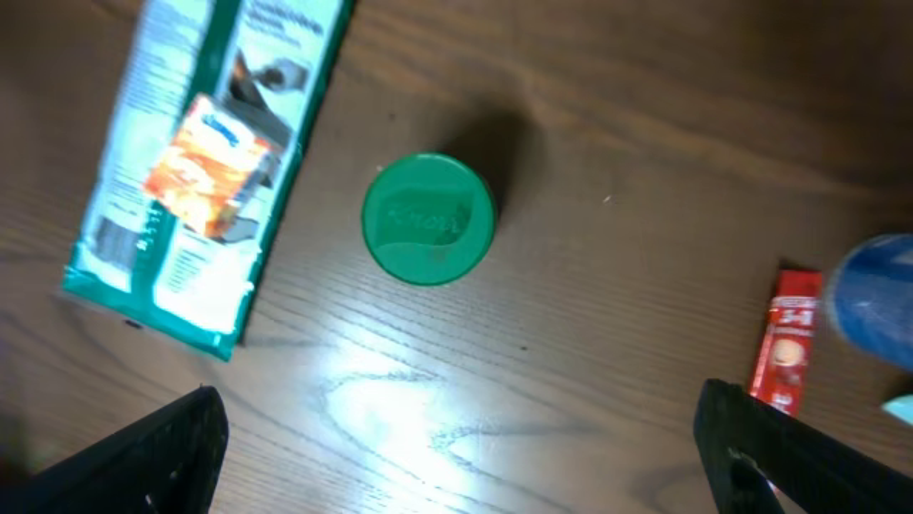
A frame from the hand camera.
nearer item, the package at pixel (230,56) vs the lid: The lid.
width of the lid: 6.4 cm.
the lid at pixel (430,204) ↔ the package at pixel (230,56) distance: 18.5 cm.
